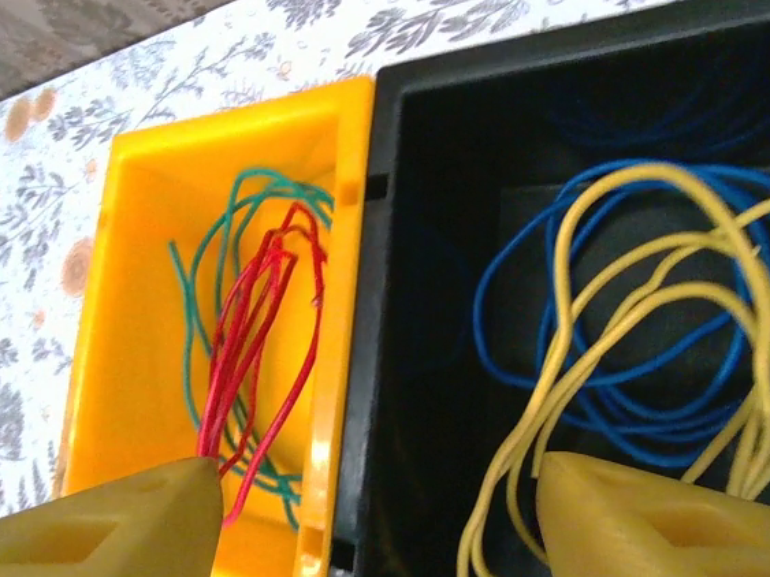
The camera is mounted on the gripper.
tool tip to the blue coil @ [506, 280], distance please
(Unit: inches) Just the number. 4.4
